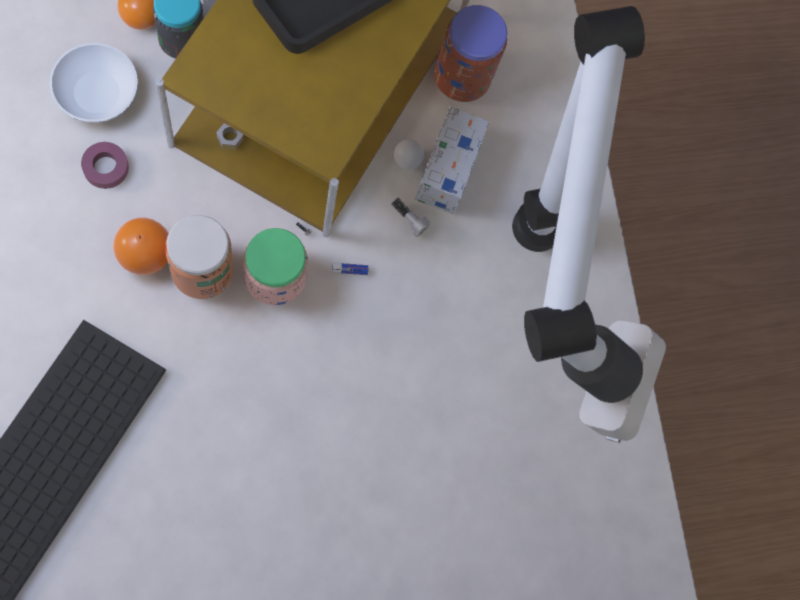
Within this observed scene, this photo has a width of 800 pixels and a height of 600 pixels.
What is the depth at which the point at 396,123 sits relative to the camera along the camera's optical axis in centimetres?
174.7

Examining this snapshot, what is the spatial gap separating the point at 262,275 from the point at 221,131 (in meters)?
0.245

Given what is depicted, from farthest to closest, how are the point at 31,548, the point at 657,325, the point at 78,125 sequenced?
the point at 657,325 → the point at 78,125 → the point at 31,548

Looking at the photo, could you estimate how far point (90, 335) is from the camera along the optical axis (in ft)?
5.247

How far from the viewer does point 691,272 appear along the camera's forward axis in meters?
2.525

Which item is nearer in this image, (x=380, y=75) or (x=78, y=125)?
(x=380, y=75)

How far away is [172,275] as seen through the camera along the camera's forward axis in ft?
5.257

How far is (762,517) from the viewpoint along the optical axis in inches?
94.56

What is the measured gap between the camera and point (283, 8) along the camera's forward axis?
1.546m

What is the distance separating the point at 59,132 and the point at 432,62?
0.545 metres

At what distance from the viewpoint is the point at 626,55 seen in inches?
51.39

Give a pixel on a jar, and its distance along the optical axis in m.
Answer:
(275,266), 1.570 m

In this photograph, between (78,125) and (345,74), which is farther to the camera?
(78,125)

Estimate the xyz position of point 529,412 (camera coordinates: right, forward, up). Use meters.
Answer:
(0.178, 1.654, -0.155)

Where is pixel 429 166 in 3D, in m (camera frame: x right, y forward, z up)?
(0.041, 1.659, 0.184)

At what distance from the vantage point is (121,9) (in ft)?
5.571

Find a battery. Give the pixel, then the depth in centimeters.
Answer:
[350, 268], 166.6 centimeters

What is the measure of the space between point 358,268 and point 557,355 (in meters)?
0.491

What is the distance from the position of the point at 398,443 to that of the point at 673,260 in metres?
1.108
